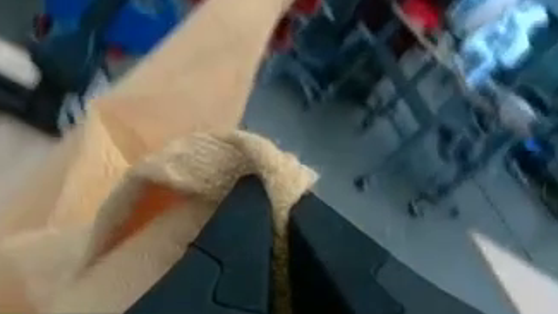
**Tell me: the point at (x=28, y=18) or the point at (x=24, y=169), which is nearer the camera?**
It looks like the point at (x=24, y=169) is nearer.

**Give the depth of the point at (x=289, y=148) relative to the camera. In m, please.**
Somewhere near 3.47 m.

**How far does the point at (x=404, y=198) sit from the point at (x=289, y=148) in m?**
1.14 m

